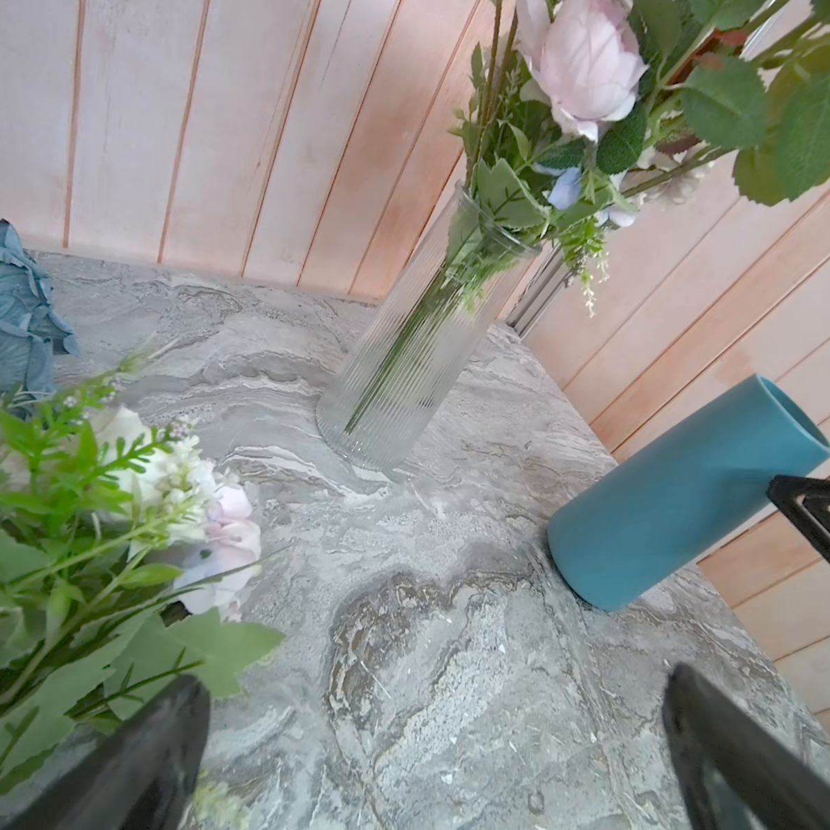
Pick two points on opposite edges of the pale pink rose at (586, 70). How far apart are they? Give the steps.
True span ≈ 4.9 cm
Opposite edges: (530, 70), (644, 70)
Span in pixels = 644 - 530 = 114 px
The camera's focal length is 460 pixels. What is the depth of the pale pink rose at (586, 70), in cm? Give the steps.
Distance from the camera = focal length · true span / span in pixels = 460 · 4.9 / 114 = 19.8 cm
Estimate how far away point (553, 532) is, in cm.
43.3
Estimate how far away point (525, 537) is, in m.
0.436
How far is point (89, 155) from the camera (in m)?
0.351
